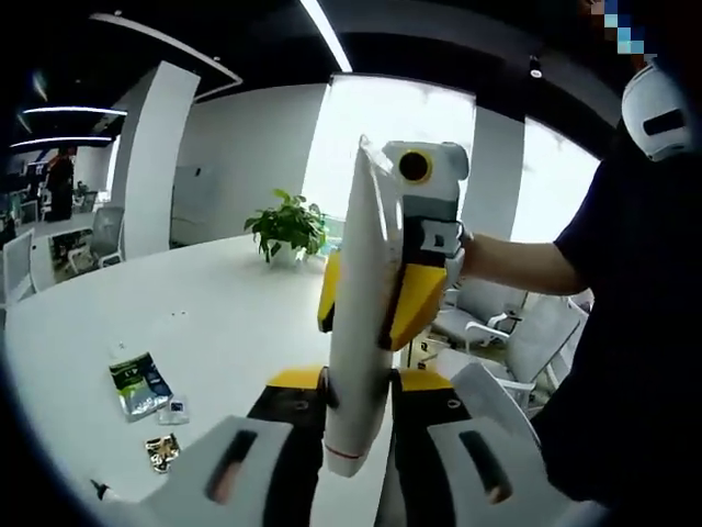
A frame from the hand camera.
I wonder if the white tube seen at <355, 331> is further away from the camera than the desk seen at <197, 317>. Nope.
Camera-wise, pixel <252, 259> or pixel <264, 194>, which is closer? Pixel <252, 259>.
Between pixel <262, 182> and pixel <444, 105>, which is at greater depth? Pixel <262, 182>.
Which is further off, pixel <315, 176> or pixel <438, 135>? Pixel <315, 176>.
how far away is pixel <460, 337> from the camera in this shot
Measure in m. ~1.41 m.
